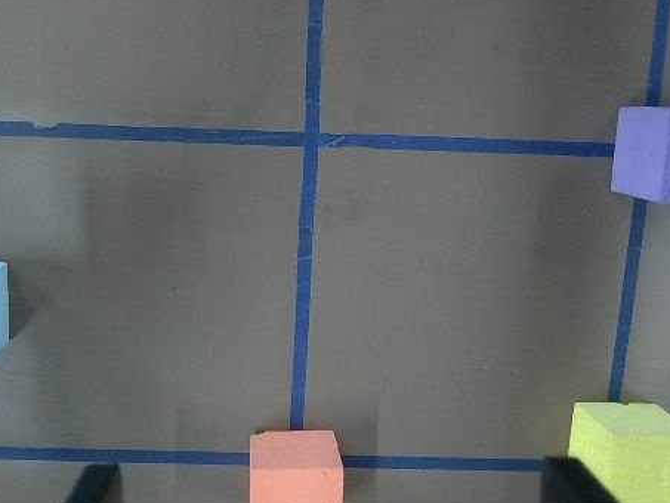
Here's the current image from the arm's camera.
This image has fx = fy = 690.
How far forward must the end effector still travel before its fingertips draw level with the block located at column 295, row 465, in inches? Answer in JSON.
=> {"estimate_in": 11.4}
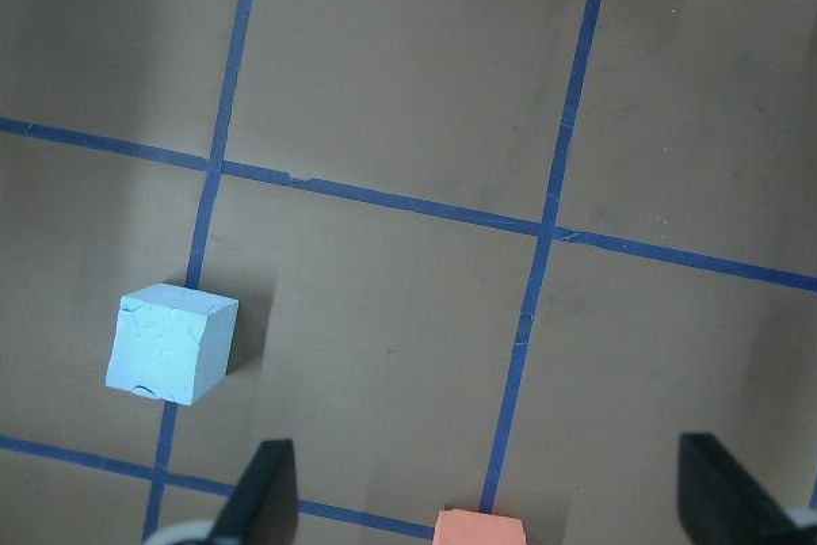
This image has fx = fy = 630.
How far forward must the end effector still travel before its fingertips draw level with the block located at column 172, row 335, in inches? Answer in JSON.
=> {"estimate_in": 9.6}
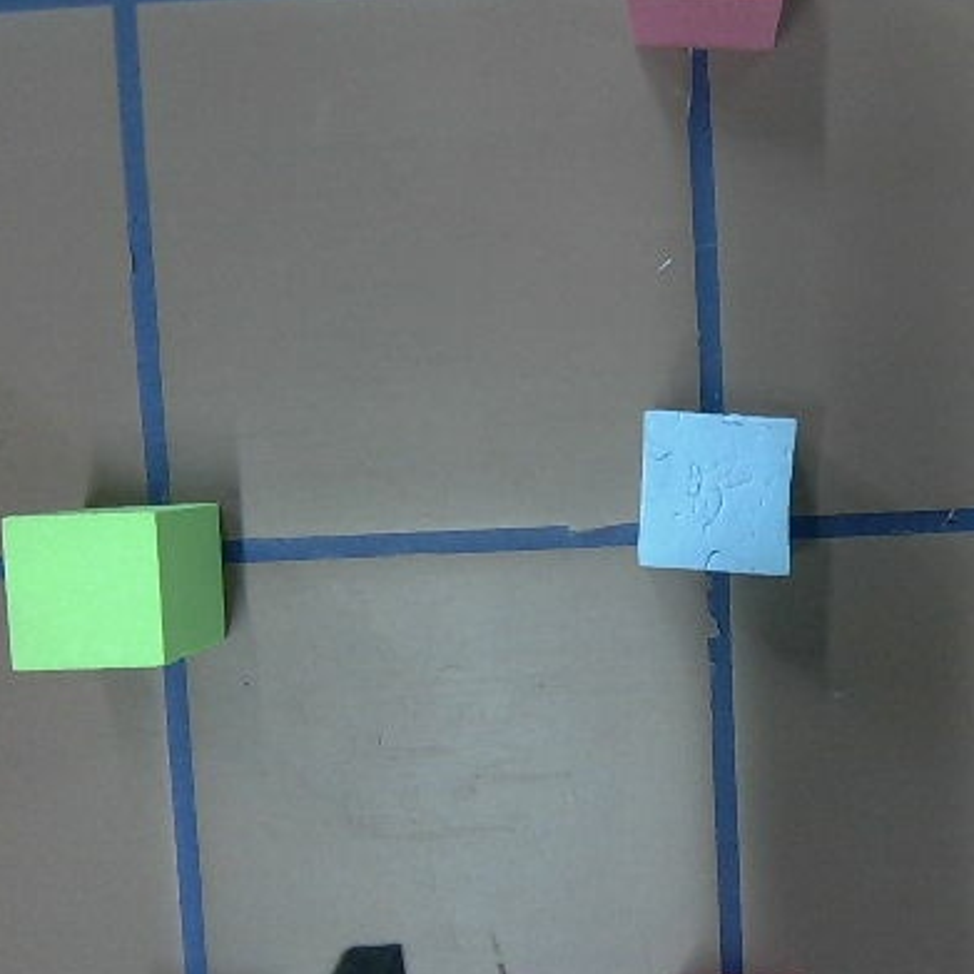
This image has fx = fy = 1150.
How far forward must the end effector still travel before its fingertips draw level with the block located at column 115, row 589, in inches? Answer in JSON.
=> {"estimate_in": 11.6}
